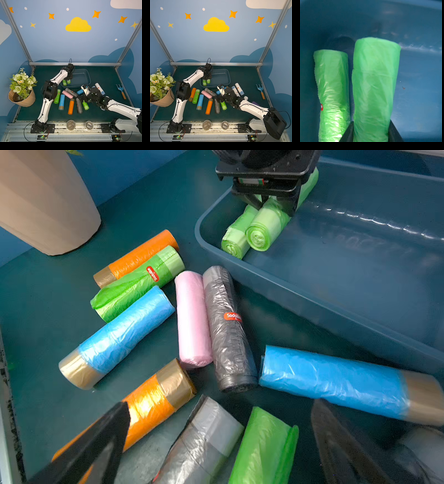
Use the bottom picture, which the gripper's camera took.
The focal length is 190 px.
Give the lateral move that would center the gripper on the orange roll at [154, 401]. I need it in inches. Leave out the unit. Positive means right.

-2.7

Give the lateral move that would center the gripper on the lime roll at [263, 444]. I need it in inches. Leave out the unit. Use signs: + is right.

1.6

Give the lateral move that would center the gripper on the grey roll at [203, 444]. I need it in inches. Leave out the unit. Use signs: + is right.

-0.5

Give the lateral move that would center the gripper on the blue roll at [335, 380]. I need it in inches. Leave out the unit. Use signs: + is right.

4.4

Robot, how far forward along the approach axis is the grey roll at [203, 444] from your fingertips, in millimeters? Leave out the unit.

39

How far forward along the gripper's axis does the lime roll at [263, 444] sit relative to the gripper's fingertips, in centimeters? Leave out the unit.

3.6

